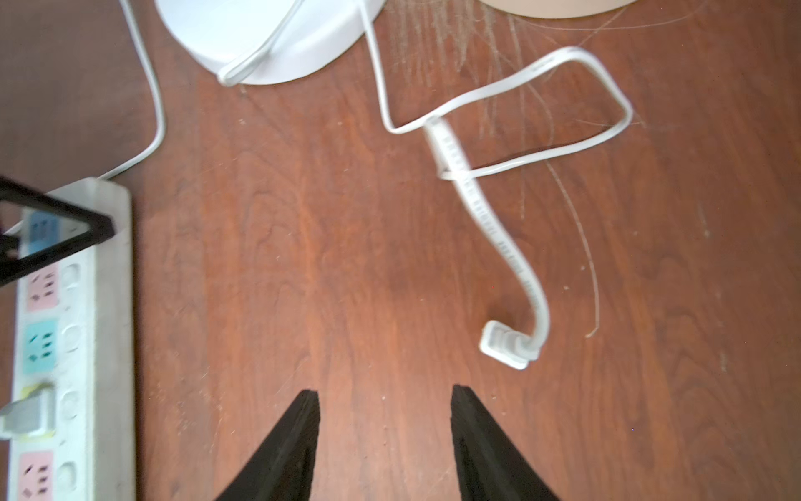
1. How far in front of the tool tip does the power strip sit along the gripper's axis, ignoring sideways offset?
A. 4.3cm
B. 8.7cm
A
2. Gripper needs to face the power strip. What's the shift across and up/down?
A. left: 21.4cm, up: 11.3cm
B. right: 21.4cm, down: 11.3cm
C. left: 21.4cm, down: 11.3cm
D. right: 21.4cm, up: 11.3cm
C
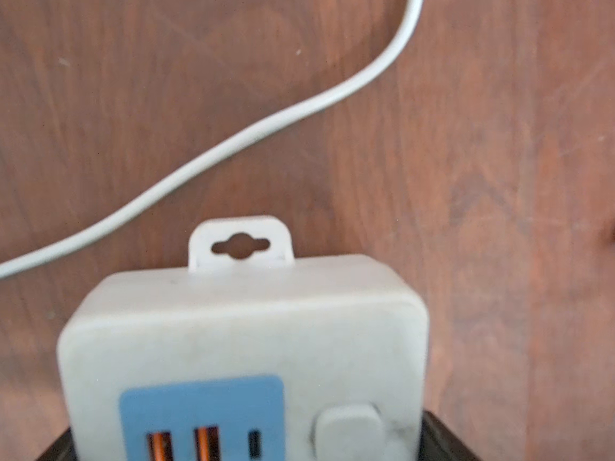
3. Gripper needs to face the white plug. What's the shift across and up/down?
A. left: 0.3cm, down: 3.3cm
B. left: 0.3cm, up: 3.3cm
B
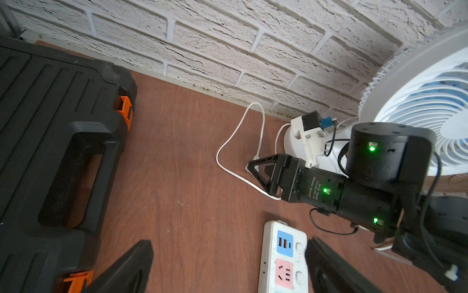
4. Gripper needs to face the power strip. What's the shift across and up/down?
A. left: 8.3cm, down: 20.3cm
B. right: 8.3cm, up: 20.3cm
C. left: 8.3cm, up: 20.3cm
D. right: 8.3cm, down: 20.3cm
D
